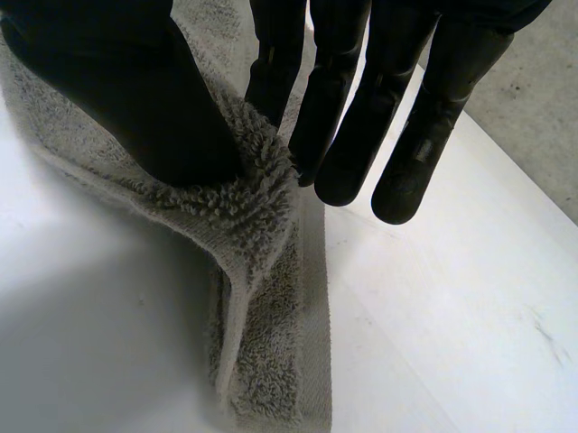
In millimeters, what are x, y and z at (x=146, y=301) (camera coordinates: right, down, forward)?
(-54, 34, 138)

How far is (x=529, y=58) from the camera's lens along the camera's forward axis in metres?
0.547

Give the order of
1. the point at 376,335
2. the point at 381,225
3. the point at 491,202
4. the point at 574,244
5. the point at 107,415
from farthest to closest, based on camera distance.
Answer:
1. the point at 574,244
2. the point at 491,202
3. the point at 381,225
4. the point at 376,335
5. the point at 107,415

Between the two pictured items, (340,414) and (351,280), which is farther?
(351,280)

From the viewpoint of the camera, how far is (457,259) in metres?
0.280

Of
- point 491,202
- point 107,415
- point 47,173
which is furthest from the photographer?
point 491,202

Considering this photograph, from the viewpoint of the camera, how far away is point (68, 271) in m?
0.130

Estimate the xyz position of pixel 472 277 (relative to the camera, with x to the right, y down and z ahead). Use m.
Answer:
(0.145, 0.050, 0.275)

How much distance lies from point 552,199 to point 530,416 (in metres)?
0.486

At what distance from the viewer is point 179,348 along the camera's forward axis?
0.439 ft

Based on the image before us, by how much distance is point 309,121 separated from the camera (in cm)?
13.9

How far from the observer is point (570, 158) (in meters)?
0.549

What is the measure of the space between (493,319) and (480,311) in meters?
0.014

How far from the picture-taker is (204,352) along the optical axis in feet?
0.453

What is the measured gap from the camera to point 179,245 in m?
0.158

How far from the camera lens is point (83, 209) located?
147 millimetres

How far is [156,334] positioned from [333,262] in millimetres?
105

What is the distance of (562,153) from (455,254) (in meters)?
0.424

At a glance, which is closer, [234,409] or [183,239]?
[234,409]

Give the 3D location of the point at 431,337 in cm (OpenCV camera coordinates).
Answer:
(8.6, 7.4, 21.0)

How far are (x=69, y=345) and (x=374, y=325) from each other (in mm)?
142

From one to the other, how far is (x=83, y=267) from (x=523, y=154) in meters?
0.665

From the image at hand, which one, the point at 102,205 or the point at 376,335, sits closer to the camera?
the point at 102,205
